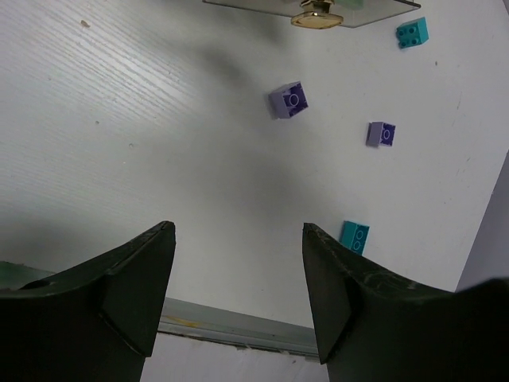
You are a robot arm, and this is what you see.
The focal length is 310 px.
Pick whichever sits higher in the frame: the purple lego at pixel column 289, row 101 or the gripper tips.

the purple lego at pixel column 289, row 101

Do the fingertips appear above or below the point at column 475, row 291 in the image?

above

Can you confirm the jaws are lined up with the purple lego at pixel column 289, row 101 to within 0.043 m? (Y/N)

N

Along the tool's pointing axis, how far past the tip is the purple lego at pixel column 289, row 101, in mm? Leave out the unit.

223

